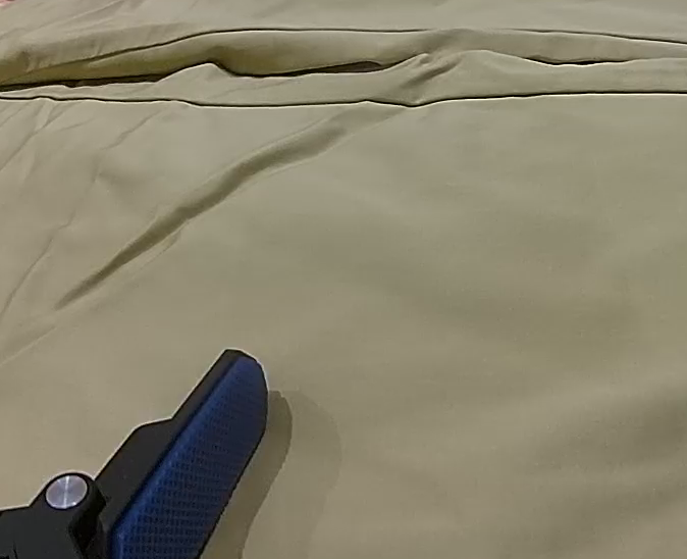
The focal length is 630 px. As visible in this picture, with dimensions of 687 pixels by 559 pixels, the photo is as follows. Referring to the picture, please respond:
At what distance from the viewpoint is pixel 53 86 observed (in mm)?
293

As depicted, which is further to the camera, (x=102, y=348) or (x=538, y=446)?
(x=102, y=348)

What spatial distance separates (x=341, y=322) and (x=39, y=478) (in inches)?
2.99

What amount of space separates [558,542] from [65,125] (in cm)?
23.4

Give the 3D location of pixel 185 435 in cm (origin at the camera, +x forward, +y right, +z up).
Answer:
(9.5, -2.6, -2.4)

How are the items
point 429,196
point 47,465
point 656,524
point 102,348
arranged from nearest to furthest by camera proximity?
point 656,524 → point 47,465 → point 102,348 → point 429,196

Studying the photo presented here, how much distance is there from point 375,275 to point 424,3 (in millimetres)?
179

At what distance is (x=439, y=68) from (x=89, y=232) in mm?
132

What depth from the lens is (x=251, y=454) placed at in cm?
11.2

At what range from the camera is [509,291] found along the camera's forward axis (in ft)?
0.439

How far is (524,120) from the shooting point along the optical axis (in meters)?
0.186

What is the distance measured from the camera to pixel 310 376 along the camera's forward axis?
127 mm

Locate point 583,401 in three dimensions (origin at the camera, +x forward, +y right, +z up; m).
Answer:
(0.107, 0.042, -0.023)

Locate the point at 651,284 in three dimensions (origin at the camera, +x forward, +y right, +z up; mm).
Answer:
(124, 66, -2)

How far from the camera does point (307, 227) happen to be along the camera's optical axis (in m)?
0.169

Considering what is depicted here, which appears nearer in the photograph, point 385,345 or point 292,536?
point 292,536

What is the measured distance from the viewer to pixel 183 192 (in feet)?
0.602

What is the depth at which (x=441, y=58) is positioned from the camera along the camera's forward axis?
21.9cm

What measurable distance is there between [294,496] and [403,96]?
147 mm

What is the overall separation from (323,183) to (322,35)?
9.4 cm

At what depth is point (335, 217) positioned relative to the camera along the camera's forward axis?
0.557 ft

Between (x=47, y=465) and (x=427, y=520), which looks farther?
(x=47, y=465)

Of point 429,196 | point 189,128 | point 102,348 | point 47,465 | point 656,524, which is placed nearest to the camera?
point 656,524
